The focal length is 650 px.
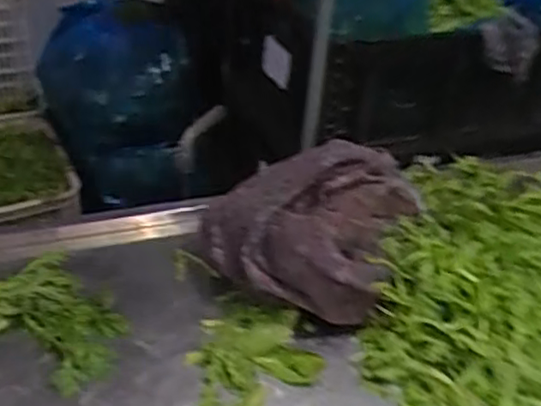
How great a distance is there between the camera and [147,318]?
2.380 feet

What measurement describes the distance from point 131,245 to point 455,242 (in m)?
0.400

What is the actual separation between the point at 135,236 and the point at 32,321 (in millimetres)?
202

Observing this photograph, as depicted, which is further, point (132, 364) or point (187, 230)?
point (187, 230)

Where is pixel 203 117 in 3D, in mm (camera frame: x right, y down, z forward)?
(-123, -158, 1205)

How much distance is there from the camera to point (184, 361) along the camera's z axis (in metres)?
0.669

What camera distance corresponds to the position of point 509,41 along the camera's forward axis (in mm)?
951

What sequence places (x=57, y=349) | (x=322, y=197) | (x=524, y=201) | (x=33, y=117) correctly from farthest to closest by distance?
(x=33, y=117) > (x=524, y=201) > (x=322, y=197) > (x=57, y=349)

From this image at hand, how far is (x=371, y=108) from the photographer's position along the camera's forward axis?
0.921m

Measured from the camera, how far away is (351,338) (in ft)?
2.359

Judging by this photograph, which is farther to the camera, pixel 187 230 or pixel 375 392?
pixel 187 230

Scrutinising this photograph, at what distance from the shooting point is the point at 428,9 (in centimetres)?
101.5

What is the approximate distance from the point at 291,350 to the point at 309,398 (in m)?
0.053

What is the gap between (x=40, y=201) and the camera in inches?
56.86

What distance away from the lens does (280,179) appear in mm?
722

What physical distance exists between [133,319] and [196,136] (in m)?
0.539

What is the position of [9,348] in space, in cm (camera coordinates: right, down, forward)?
(-26.0, 14.6, 66.0)

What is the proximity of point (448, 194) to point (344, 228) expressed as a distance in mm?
315

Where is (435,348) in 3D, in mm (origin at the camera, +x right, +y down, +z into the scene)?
(171, 151, 669)

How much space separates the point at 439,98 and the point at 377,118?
0.120 m

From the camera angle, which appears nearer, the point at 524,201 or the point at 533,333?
the point at 533,333

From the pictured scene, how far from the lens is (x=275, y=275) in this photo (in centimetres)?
68.8

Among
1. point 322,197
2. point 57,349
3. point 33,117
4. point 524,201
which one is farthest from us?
point 33,117
